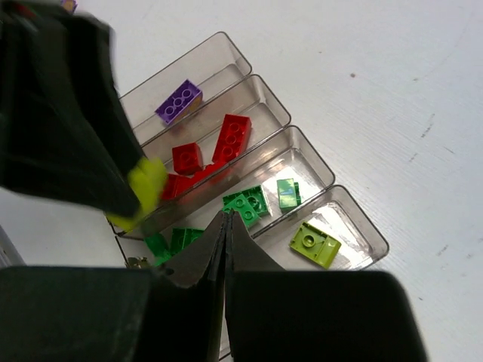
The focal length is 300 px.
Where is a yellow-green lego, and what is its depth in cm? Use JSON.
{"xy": [312, 243], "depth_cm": 32.0}
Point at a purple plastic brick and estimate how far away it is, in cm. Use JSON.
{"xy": [185, 99], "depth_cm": 39.5}
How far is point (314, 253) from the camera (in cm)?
31.4
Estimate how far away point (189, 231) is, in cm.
33.9
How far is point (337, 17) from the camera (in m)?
0.402
